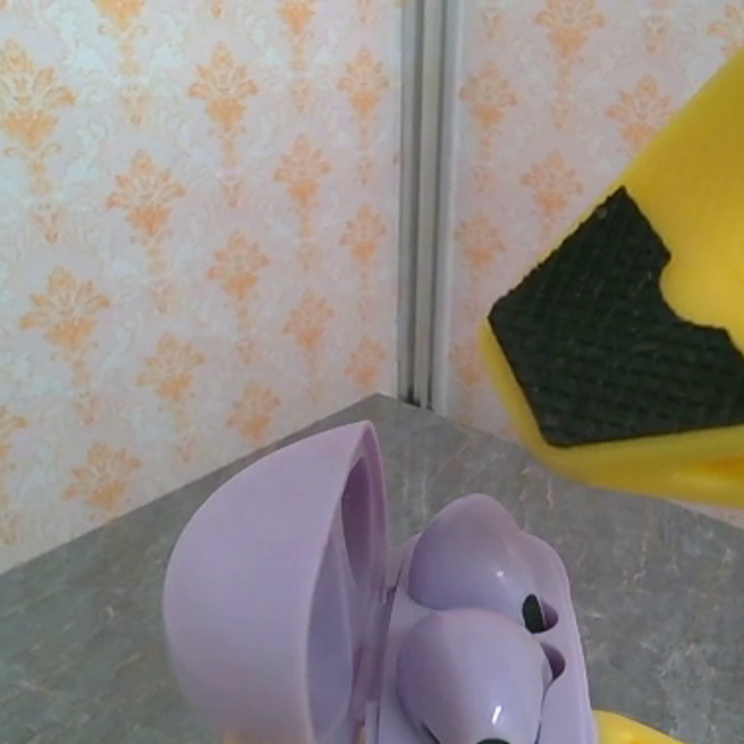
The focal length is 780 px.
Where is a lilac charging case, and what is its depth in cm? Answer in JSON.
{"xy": [304, 685], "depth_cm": 5.6}
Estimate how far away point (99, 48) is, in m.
0.460
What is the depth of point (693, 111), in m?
0.061
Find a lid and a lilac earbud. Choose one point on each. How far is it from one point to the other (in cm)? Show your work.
Lid: at (273, 596), depth: about 5.8 cm
Lilac earbud: at (470, 675), depth: about 6.1 cm
Gap across the image: about 1.6 cm
Depth gap = 6.1 - 5.8 = 0.3 cm
Total distance = sqrt(gap across the image^2 + depth gap^2) = sqrt(1.6^2 + 0.3^2) = 1.6 cm
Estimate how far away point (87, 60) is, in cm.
45.7
